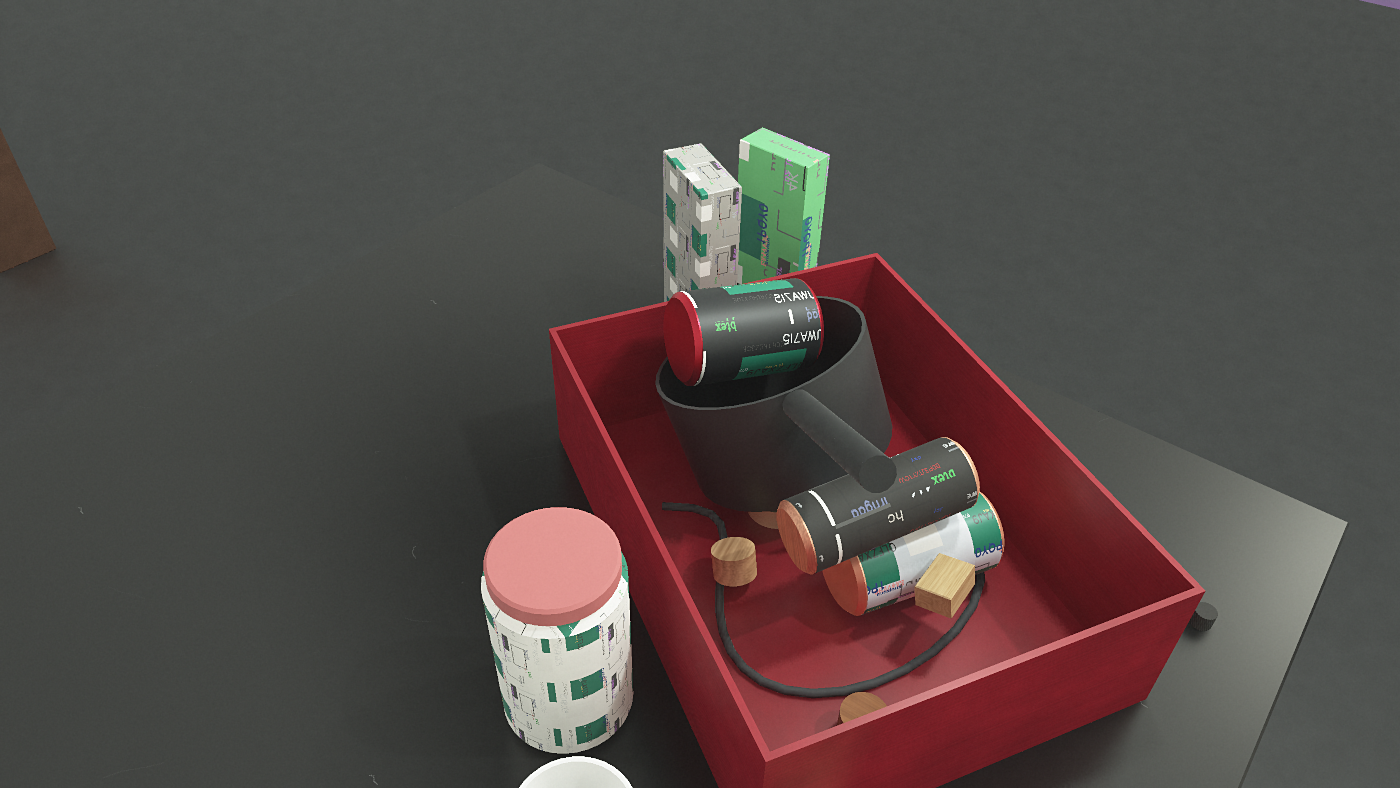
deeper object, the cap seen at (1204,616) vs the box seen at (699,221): The box
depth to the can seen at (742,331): 77.8 centimetres
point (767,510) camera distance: 77.5 centimetres
